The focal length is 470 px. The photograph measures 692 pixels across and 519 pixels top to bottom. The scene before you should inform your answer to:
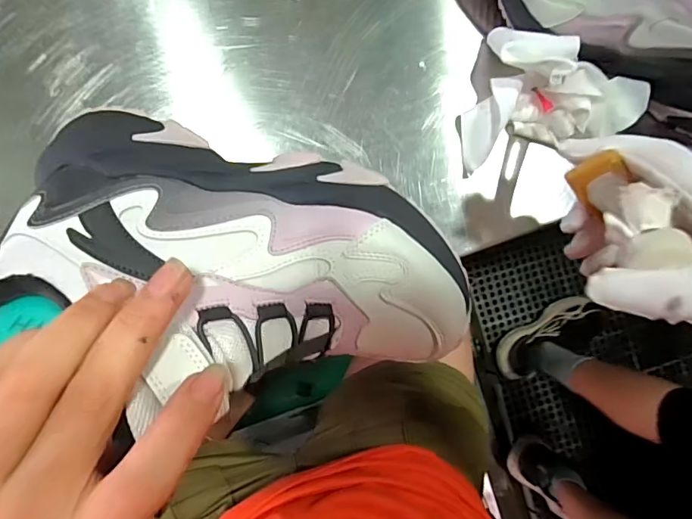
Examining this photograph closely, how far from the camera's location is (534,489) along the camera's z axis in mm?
1061

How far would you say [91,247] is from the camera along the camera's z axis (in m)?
0.196

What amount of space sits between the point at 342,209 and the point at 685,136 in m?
0.288

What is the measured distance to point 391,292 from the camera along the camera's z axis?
22.6 centimetres

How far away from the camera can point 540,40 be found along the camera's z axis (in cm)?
30.0

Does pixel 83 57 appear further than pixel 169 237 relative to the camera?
Yes

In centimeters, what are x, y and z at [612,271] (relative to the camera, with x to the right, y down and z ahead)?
(12.4, 0.5, 22.0)

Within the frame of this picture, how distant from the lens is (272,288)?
211 mm

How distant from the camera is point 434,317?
9.33 inches

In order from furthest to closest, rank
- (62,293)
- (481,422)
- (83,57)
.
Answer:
(481,422) > (83,57) > (62,293)

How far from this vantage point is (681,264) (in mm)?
216

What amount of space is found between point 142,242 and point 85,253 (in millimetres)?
22

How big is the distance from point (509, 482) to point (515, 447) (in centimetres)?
11.1

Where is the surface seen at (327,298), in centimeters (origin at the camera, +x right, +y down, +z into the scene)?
(-0.9, 1.8, 22.0)

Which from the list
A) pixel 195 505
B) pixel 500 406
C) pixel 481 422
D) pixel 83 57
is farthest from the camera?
pixel 500 406

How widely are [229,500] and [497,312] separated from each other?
83.6 cm

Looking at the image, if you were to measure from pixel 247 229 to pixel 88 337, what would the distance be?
7.8cm

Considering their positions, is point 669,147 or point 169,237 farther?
point 669,147

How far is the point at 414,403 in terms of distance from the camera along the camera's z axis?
487 mm

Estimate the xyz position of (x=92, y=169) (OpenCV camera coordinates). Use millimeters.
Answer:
(-116, -41, 217)

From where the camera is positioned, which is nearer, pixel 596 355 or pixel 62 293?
pixel 62 293

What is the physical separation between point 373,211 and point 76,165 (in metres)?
0.141

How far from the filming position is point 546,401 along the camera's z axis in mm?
1118
